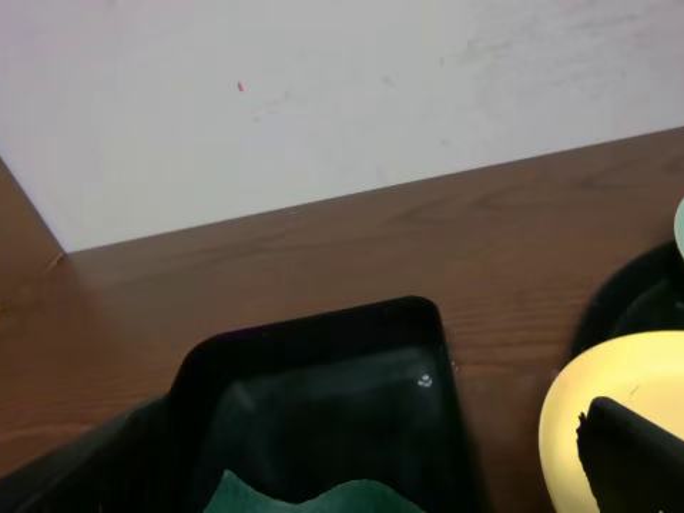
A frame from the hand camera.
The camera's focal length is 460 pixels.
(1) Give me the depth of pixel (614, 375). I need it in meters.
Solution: ~0.234 m
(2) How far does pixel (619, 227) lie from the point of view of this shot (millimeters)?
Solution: ~398 mm
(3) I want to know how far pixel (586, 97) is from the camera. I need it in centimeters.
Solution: ~52.2 cm
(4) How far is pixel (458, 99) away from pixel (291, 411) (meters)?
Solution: ~0.398 m
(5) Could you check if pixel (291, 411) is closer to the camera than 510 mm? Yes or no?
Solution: Yes
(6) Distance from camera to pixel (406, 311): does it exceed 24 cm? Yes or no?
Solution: Yes
